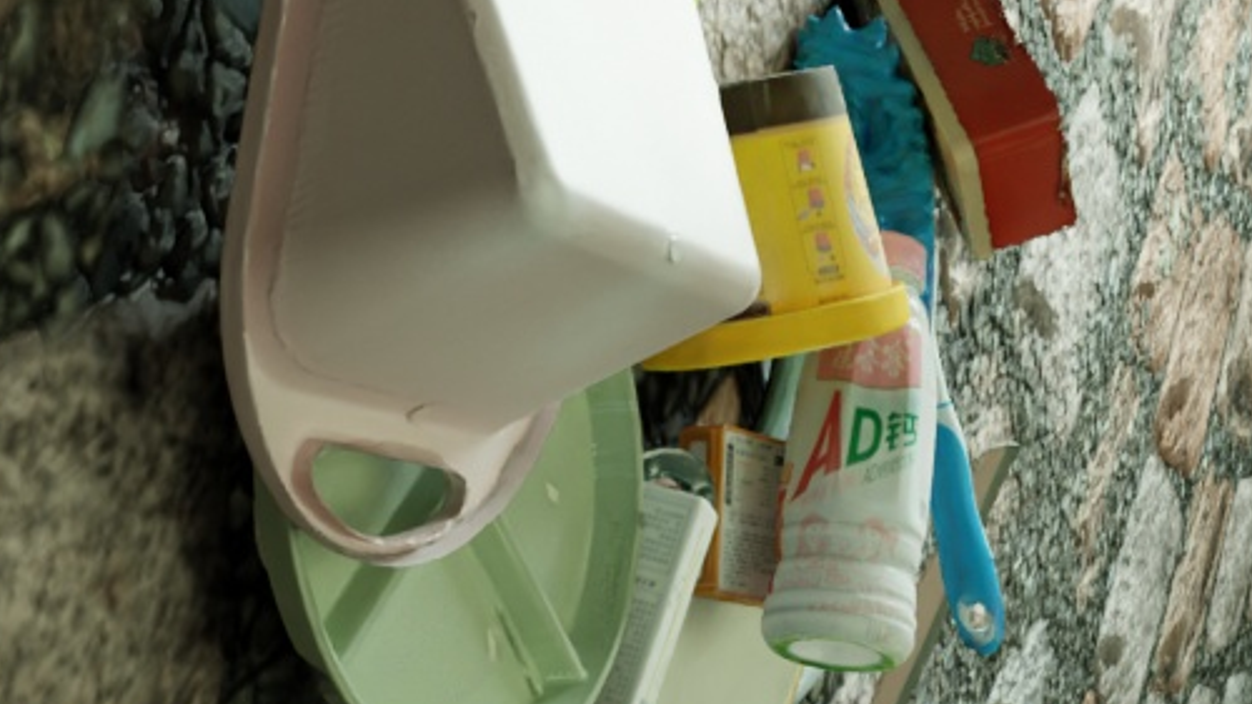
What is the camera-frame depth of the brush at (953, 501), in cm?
113.8
